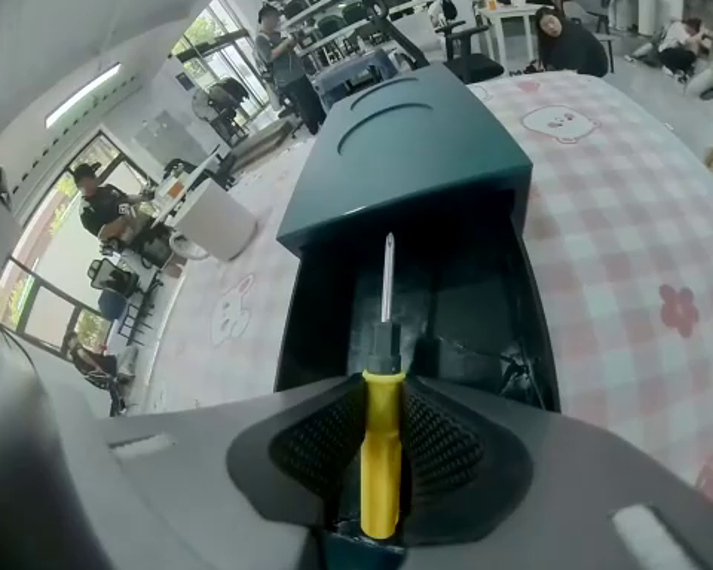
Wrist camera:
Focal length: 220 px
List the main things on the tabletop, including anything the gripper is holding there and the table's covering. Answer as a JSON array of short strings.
["screwdriver", "dark green box with an open drawer", "white mug", "checkered tablecloth"]
So is point x=312, y=403 further from the camera than 20 cm, would you say?
no
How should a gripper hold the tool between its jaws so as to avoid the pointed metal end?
Grip it by the handle.
Of point x=223, y=103 and the point at x=314, y=310, which sits deeper in the scene?
point x=223, y=103
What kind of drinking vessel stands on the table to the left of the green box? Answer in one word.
Mug
